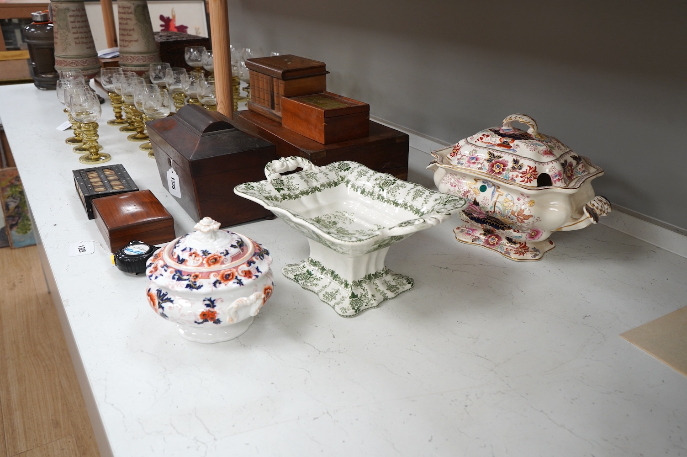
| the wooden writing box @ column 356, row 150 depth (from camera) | 134.4 centimeters |
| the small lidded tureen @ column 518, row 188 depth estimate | 112.6 centimeters |
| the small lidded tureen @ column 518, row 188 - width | 29.9 centimeters |
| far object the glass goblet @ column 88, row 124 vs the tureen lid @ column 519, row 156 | The glass goblet |
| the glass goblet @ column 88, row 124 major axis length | 15.6 centimeters |
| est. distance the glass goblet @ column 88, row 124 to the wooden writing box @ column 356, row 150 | 60.2 centimeters |
